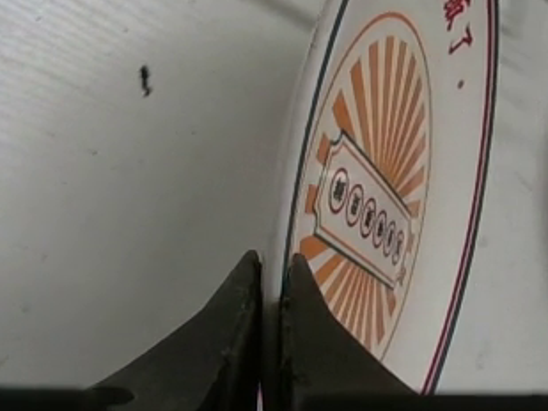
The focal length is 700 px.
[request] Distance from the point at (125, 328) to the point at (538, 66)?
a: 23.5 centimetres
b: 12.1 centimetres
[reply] a
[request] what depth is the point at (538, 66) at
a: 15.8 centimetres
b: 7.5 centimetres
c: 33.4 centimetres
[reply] c
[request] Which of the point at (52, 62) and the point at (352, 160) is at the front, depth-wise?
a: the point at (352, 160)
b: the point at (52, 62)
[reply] a
